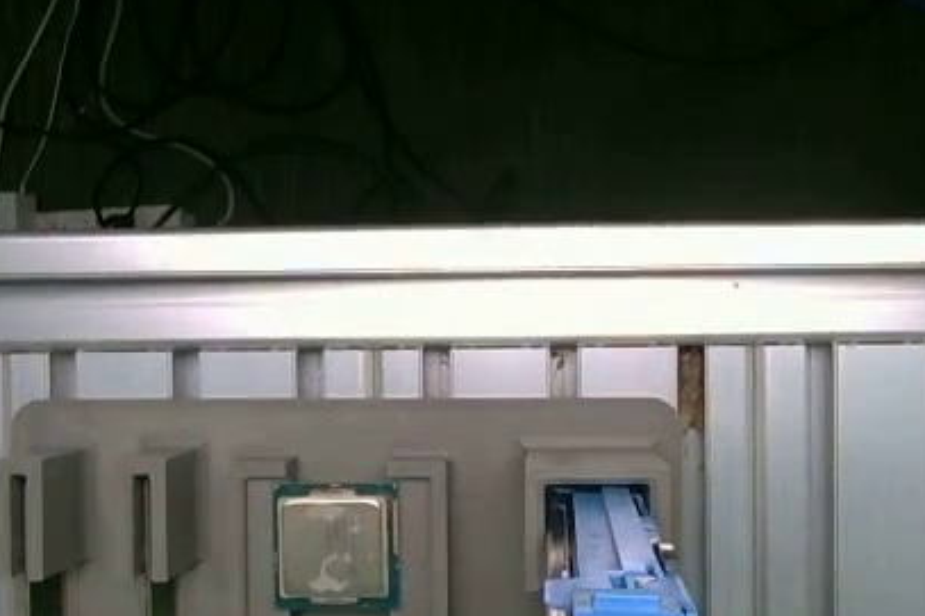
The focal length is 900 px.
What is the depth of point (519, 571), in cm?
27.4
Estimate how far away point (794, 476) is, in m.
0.281
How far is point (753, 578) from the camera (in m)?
0.282
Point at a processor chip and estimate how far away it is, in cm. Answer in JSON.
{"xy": [335, 530], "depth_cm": 26.3}
